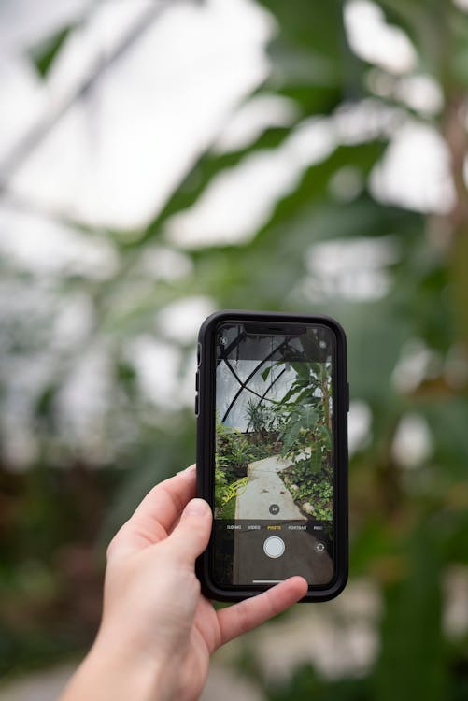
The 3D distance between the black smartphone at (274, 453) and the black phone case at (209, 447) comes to four centimetres.
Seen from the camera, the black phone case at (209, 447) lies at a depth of fifty-nine centimetres.
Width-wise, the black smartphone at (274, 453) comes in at eight centimetres.
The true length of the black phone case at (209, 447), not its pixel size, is sixteen centimetres.
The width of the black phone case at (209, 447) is eight centimetres.
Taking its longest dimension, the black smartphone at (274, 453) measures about fifteen centimetres.
